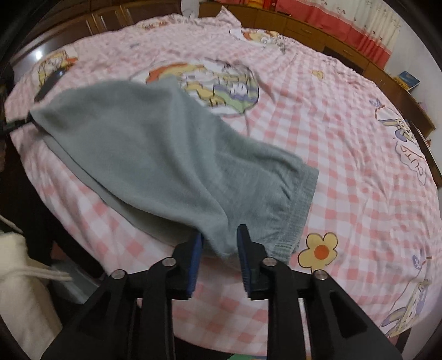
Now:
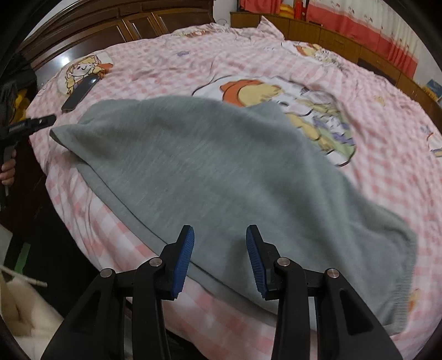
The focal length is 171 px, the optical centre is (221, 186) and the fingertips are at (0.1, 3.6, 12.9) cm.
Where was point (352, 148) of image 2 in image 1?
[251, 104]
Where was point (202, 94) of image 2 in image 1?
[135, 78]
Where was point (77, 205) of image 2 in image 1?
[42, 165]
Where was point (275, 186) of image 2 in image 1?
[150, 127]
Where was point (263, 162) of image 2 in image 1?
[145, 114]
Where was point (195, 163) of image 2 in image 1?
[110, 122]
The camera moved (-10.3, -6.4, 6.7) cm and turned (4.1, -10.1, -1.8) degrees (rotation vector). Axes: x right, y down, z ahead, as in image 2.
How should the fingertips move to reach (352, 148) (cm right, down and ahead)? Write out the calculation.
Match in image 1: (251, 104)
Lens distortion: too large to triangulate
Depth by eye ≈ 20.7 cm
Right of the camera ≈ 20.9 cm
Down from the camera ≈ -6.0 cm
From the fingertips = (right, down, depth) - fingertips = (20.9, -6.0, 20.7) - (0.1, 3.6, 12.9) = (20.8, -9.6, 7.8) cm
If I closed now, would that point be between the fingertips? no
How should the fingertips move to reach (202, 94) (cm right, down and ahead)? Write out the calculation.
Match in image 1: (135, 78)
Lens distortion: too large to triangulate
Depth by eye ≈ 28.4 cm
Right of the camera ≈ -3.4 cm
Down from the camera ≈ -17.0 cm
From the fingertips = (right, down, depth) - fingertips = (-3.4, -17.0, 28.4) - (0.1, 3.6, 12.9) = (-3.5, -20.6, 15.5) cm
If I closed now, would that point be between the fingertips? no
